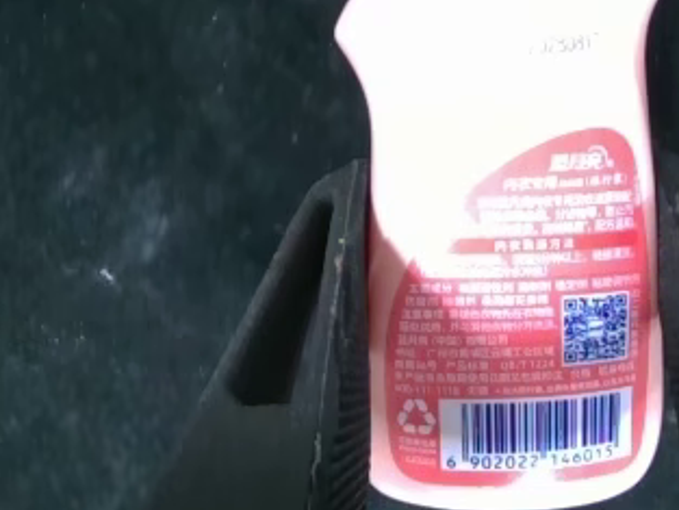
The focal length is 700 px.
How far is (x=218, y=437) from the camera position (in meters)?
0.078

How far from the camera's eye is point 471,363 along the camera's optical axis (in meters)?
0.098

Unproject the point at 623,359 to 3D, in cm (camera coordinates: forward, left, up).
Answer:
(9.7, -4.1, -1.5)

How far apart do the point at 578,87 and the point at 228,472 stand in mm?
66

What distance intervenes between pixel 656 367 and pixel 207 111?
88 mm

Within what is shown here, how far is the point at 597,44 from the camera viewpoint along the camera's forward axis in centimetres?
9.3

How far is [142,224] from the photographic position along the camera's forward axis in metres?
0.135

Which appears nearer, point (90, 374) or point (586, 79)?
point (586, 79)

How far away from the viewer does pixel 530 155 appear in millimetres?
94

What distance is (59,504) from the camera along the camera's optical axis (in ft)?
0.489

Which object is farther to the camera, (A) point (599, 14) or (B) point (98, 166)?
(B) point (98, 166)

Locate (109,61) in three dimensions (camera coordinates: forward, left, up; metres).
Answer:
(0.129, 0.040, 0.034)

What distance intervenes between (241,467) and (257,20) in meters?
0.081

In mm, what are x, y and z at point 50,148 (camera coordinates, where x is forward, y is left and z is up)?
(134, 51, 19)

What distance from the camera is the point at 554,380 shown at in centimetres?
9.6

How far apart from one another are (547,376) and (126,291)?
80 millimetres

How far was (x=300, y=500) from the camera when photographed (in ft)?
0.233

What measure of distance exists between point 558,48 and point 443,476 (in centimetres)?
6.3

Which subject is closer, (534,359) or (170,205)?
(534,359)

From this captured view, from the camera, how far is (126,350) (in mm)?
141
